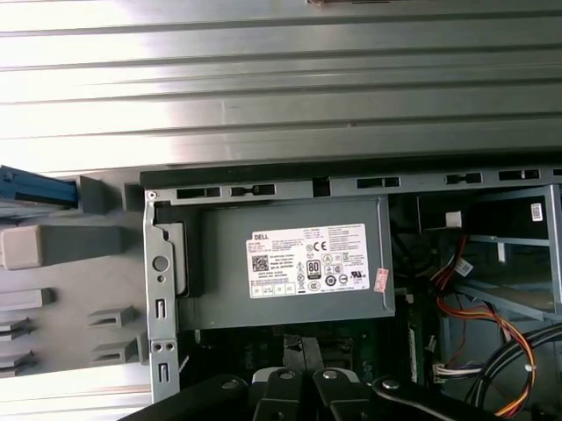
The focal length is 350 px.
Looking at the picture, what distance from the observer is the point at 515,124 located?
0.39m

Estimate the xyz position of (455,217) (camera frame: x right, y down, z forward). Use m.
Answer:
(0.115, 0.002, 0.228)

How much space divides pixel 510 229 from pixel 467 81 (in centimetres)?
20.7

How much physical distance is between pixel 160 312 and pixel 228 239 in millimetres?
60

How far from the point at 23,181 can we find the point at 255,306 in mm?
206

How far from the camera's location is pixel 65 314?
1.204ft

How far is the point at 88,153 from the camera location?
0.38m

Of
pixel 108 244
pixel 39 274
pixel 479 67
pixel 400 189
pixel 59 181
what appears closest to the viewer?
pixel 400 189

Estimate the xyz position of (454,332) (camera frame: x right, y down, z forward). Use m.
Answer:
(0.175, 0.120, 0.348)

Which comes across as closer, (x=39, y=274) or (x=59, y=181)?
(x=59, y=181)

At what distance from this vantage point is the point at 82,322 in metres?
0.37

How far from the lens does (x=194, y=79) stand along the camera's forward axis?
15.17 inches

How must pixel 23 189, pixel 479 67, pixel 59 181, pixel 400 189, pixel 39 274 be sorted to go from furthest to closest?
pixel 479 67
pixel 39 274
pixel 59 181
pixel 23 189
pixel 400 189

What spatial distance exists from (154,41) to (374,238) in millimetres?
333

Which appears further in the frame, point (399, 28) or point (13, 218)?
point (399, 28)

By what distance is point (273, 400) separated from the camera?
9.2 cm

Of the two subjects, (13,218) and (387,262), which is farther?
(13,218)

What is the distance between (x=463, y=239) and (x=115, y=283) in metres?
0.35

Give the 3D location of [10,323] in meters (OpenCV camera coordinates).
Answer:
(-0.277, 0.111, 0.350)

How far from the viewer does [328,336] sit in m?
0.36

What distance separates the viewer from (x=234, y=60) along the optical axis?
0.39 metres

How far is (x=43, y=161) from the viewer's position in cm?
37.9

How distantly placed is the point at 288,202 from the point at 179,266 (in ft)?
0.25
